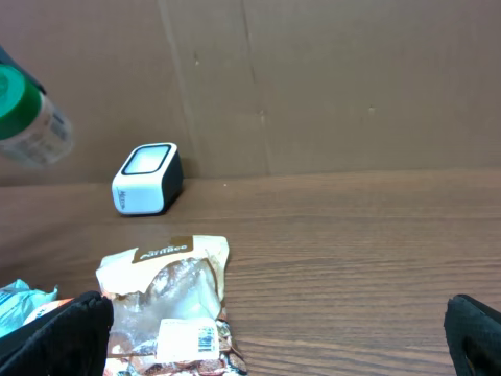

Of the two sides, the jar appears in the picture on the left.
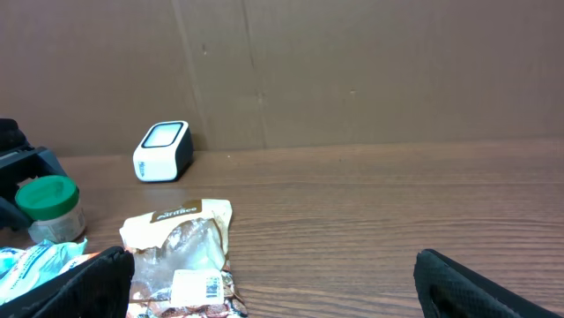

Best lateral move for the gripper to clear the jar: right.
